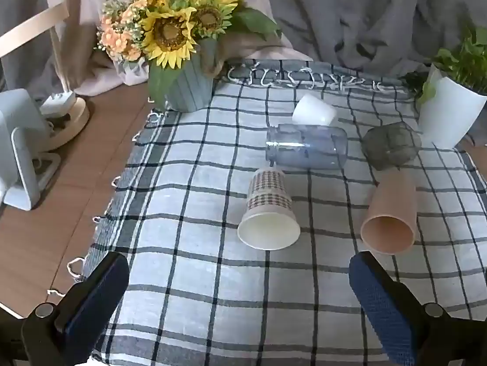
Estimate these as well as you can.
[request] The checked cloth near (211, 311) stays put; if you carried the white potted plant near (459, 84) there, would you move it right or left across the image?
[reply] Left.
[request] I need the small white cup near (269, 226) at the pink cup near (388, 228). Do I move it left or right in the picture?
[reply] Right.
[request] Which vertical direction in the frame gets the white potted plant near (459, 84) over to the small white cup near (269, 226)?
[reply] Down.
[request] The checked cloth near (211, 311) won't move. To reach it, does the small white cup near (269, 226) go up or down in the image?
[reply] Down.
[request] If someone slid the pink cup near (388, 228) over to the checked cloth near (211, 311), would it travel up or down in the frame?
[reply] Down.
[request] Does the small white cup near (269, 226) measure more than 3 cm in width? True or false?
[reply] True.
